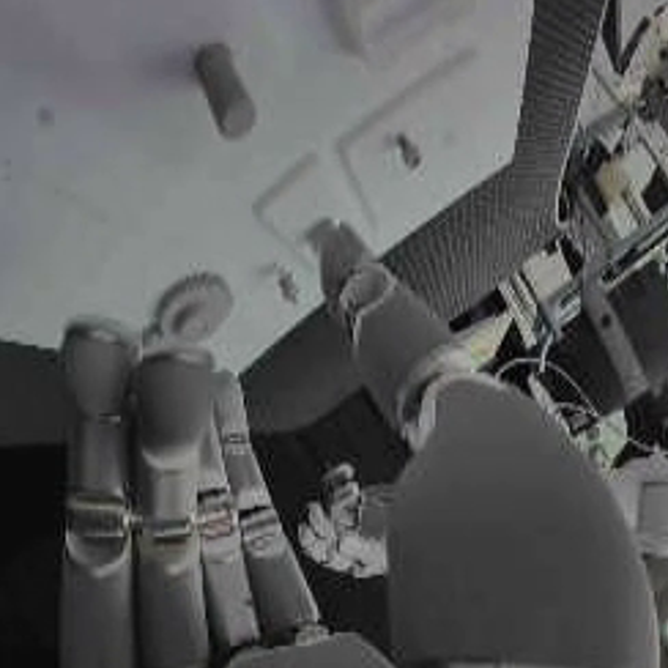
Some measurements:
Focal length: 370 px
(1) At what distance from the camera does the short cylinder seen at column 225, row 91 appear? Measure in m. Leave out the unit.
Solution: 0.132
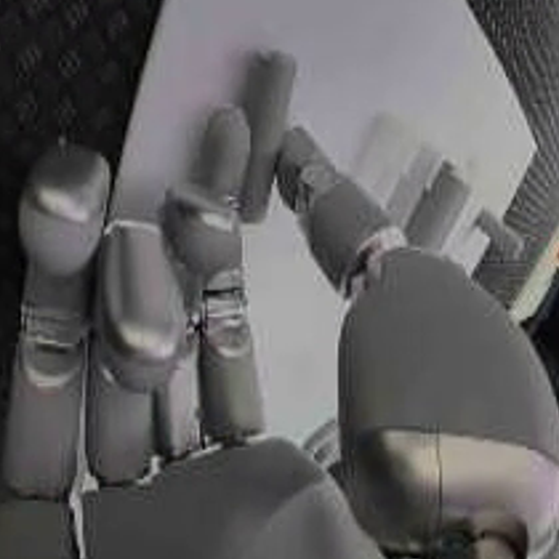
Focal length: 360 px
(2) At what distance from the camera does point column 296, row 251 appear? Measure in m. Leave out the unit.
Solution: 0.168
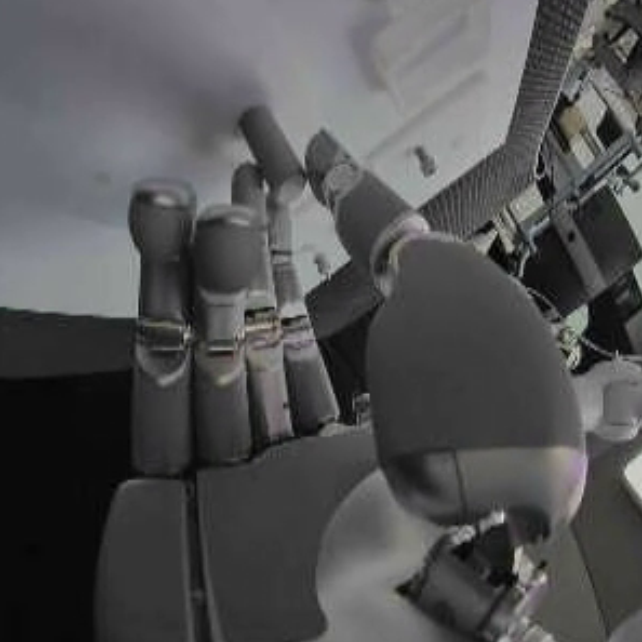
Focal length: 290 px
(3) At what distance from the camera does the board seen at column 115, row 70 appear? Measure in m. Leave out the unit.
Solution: 0.069
